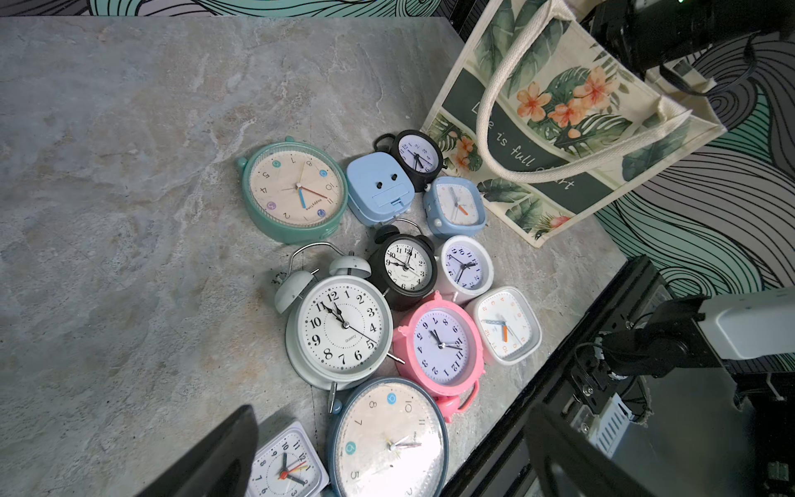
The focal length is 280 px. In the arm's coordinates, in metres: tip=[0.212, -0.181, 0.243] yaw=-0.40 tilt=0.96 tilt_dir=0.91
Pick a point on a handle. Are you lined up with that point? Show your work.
Handle: pixel (672, 112)
Spot straight below the gripper: (316, 402)
Offset right in the picture ≈ 0.301 m
Offset up in the picture ≈ 0.249 m
Picture right, in the arm's axes = (cos(yaw), sin(yaw)) = (cos(-0.40), sin(-0.40)) = (0.921, -0.389)
Picture up, in the arm's axes = (-sin(yaw), cos(yaw)) = (0.389, 0.921)
Move = offset right × picture right + offset up × picture up = 0.301 × (0.921, -0.389) + 0.249 × (0.389, 0.921) = (0.374, 0.112) m
New position = tip + move = (0.212, -0.181) + (0.374, 0.112) = (0.586, -0.069) m
Length of the move = √(0.374² + 0.112²) = 0.390 m
Lined up (within 0.02 m)? 0.390 ≥ 0.02, so no
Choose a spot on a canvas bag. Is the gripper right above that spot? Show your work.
Canvas bag: pixel (581, 130)
Spot straight below the gripper: (316, 402)
Offset right in the picture ≈ 0.263 m
Offset up in the picture ≈ 0.276 m
Picture right, in the arm's axes = (cos(yaw), sin(yaw)) = (cos(-0.40), sin(-0.40)) = (0.921, -0.389)
Picture up, in the arm's axes = (-sin(yaw), cos(yaw)) = (0.389, 0.921)
Move = offset right × picture right + offset up × picture up = 0.263 × (0.921, -0.389) + 0.276 × (0.389, 0.921) = (0.350, 0.152) m
New position = tip + move = (0.212, -0.181) + (0.350, 0.152) = (0.562, -0.029) m
Length of the move = √(0.350² + 0.152²) = 0.382 m
Lined up (within 0.02 m)? 0.382 ≥ 0.02, so no
